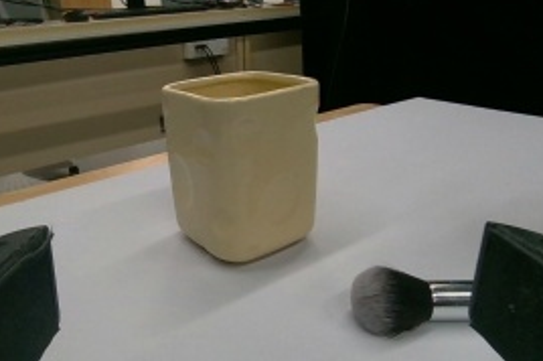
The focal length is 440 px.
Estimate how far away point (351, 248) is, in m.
0.303
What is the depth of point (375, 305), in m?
0.221
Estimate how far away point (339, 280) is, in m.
0.270
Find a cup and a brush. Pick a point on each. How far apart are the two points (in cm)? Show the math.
Cup: pixel (244, 163), depth ≈ 25.6 cm
Brush: pixel (394, 299), depth ≈ 21.9 cm
Offset across the image ≈ 10.2 cm
Depth offset = 25.6 - 21.9 = 3.7 cm
Total distance = √(offset across the image² + depth offset²) = √(10.2² + 3.7²) = 10.9 cm
